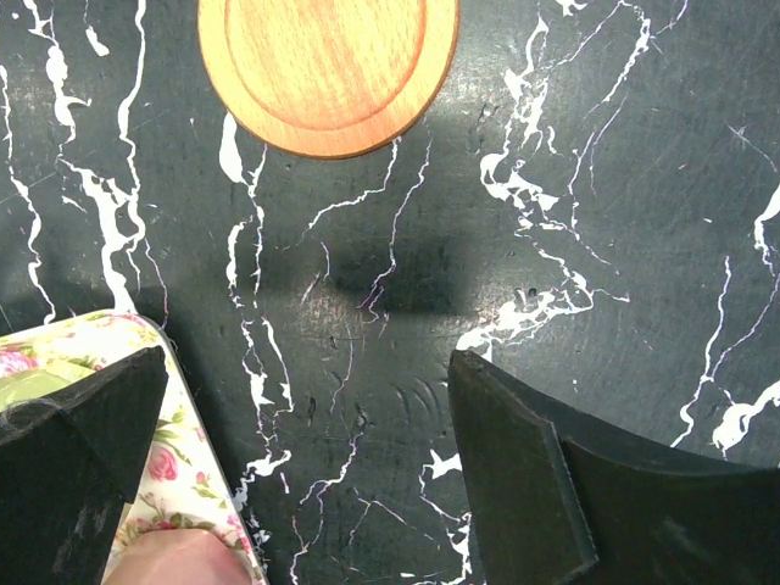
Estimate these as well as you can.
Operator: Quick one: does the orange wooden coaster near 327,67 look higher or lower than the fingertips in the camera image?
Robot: Higher
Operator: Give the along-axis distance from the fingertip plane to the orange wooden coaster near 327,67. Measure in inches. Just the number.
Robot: 4
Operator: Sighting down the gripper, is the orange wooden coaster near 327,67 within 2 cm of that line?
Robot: No
